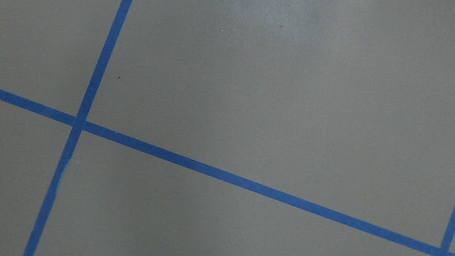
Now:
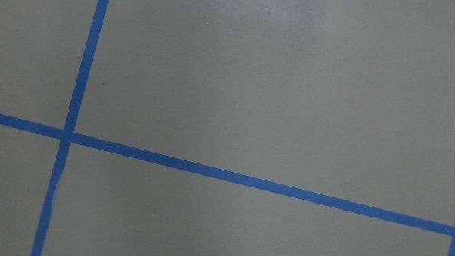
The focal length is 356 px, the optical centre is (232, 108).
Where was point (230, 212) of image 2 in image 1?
[226, 212]
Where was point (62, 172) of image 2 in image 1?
[70, 157]
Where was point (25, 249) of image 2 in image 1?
[27, 228]
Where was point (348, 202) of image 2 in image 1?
[339, 213]
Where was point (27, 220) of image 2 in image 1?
[31, 200]
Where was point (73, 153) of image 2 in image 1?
[83, 140]
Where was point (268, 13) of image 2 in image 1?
[281, 27]
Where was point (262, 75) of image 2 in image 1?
[269, 85]
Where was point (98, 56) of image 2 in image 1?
[116, 51]
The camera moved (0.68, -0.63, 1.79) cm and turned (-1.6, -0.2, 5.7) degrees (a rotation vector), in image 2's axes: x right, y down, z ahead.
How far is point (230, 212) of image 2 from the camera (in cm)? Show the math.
In image 1: (226, 212)
Lens distortion: small
Without the rotation = (226, 212) rotated by (1.6, 0.2, -5.7) degrees = (237, 201)
Shift in y = 201 - 212 = -11 px
Pixels from centre = 201 - 108 = 93 px
Depth = (focal length * move down - pixels from centre * move ahead) / shift = (356 * (-0.63) - 93 * 1.79) / (-11) = (-224.28 - 166.47) / (-11) = -390.75 / (-11) = 35.5 cm
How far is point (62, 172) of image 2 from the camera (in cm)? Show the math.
In image 1: (70, 157)
Lens distortion: small
Without the rotation = (70, 157) rotated by (1.6, 0.2, -5.7) degrees = (77, 163)
Shift in x = 77 - 62 = 15 px
Pixels from centre = 77 - 232 = -155 px
Depth = (focal length * move right - pixels from centre * move ahead) / shift = (356 * 0.68 - (-155) * 1.79) / 15 = (242.08 - (-277.45)) / 15 = 519.53 / 15 = 34.6 cm
